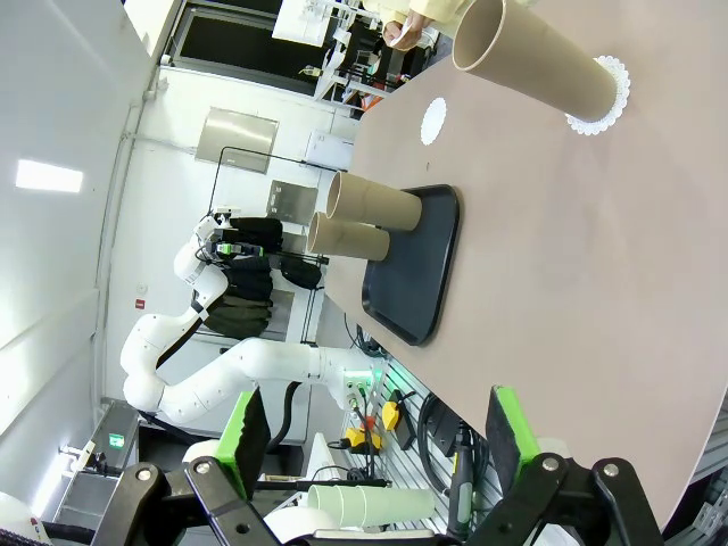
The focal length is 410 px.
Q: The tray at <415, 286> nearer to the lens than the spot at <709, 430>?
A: No
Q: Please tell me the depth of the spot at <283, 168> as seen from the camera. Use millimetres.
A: 4317 mm
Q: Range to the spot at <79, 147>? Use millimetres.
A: 2533 mm
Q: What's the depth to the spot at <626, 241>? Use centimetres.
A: 31.5 cm
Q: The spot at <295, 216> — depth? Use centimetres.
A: 444.3 cm
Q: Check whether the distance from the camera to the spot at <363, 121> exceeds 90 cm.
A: Yes
